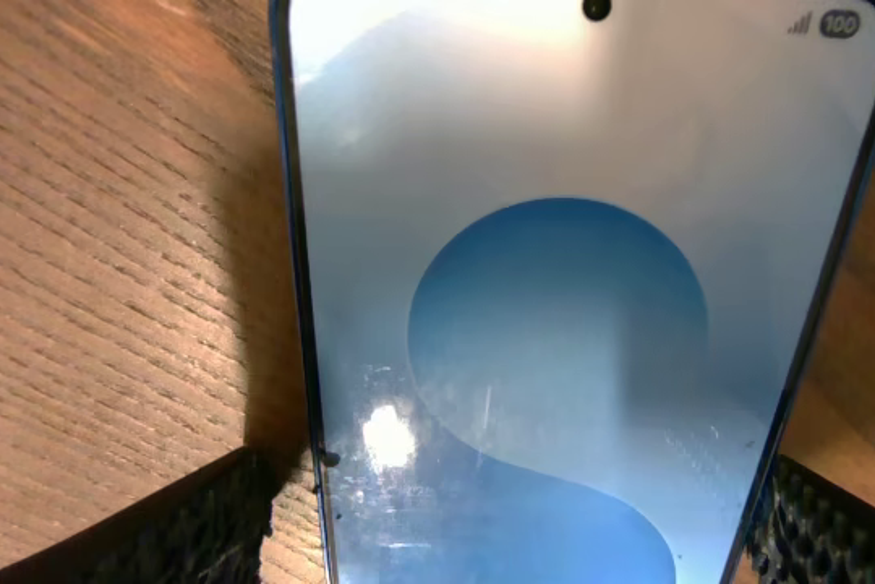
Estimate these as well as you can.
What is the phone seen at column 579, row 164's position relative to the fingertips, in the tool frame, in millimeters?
Go 10 mm to the right, 57 mm up and 2 mm back.
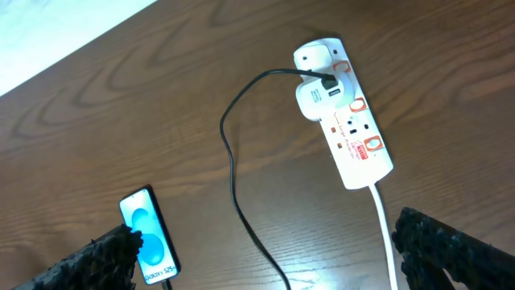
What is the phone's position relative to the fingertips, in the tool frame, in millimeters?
Go 169 mm to the left, 299 mm down and 251 mm forward.
